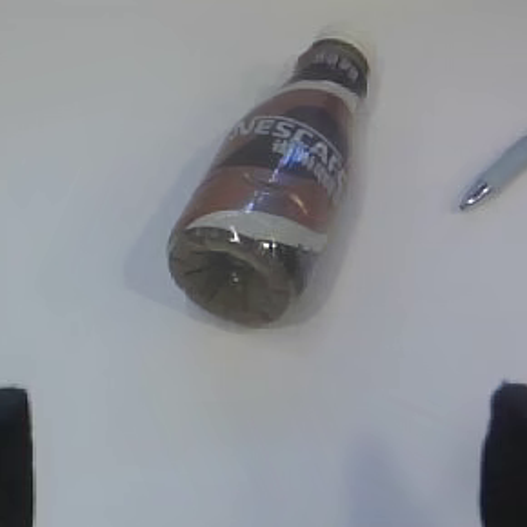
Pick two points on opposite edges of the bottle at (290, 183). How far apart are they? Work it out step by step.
Real span ~ 5.5 cm
Edge pixels: (220, 149), (339, 208)
Apparent span = sqrt((339 - 220)**2 + (208 - 149)**2) = 133 px
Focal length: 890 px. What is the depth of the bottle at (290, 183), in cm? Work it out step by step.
Distance from the camera = focal length * real span / apparent span = 890 * 5.5 / 133 = 36.8 cm
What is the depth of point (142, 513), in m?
0.328
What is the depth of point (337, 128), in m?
0.382
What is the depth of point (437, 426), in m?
0.350
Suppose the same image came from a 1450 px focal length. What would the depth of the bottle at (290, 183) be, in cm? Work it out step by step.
Distance from the camera = focal length * real span / apparent span = 1450 * 5.5 / 133 = 60.0 cm
